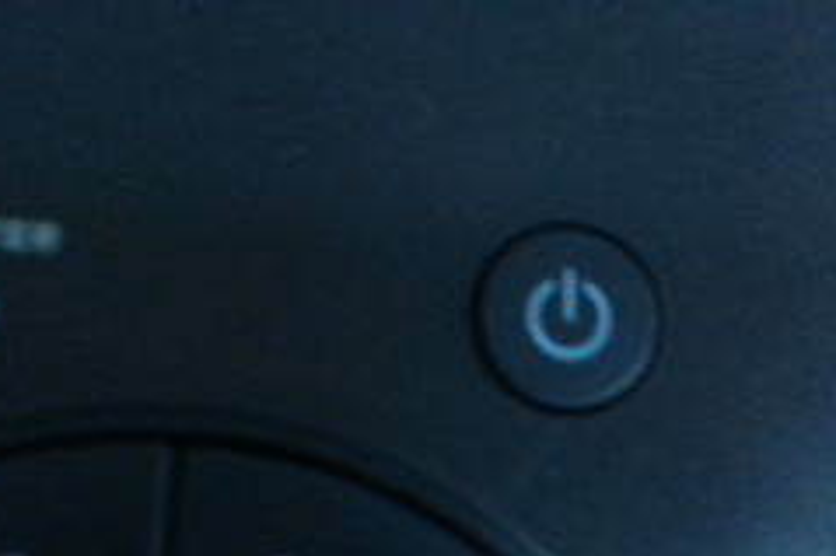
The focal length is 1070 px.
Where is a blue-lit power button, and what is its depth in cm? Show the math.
Pixel: (568, 305)
Edges: (480, 318), (659, 318)
Apparent span = 659 - 480 = 179 px
Physical span ≈ 1.2 cm
Depth = focal length × physical span / apparent span = 1070 × 1.2 / 179 = 7.2 cm
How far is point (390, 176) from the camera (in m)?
0.07
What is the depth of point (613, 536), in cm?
6.6
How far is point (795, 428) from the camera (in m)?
0.07
